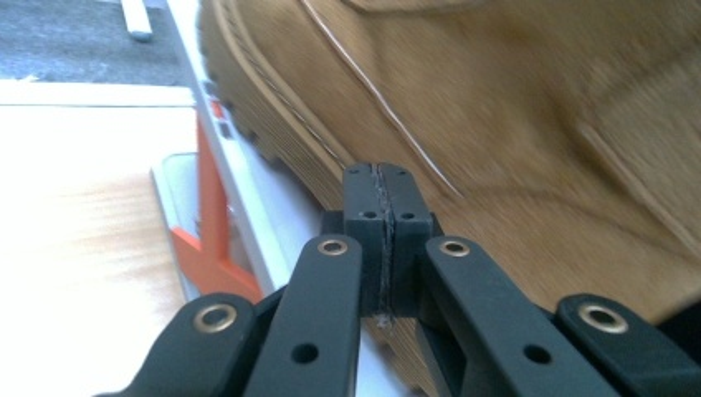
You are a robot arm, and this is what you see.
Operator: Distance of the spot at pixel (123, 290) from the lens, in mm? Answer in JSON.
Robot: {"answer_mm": 263}
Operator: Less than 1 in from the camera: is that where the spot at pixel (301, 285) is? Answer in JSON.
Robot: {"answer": false}
